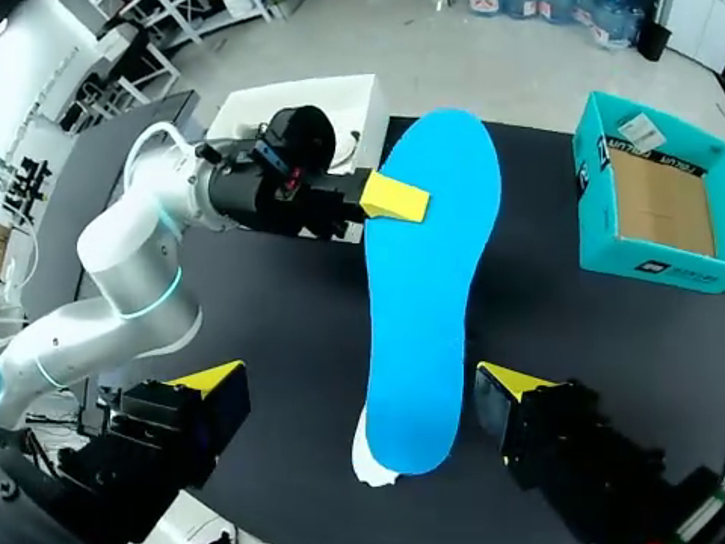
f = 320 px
Q1. How far into the scene is the insole at (432, 272), counting from the camera?
A1. About 0.190 meters

Q2. Next, the distance between the insole at (432, 272) and the point at (472, 79).
A2. About 1.851 meters

Q3. Tell me if the point at (411, 244) is farther away than the point at (472, 79). (Y/N)
A3. N

Q4. Find the distance between the point at (159, 200) and the camera.
A4. About 0.277 meters

Q5. Say which is nearer to the lens: the point at (237, 17) or the point at (101, 337).
A5. The point at (101, 337)

Q6. What depth would a depth sensor at the camera report for the point at (175, 330)?
A6. About 0.309 meters

Q7. What depth does the camera see the point at (475, 321) at?
A7. About 0.503 meters

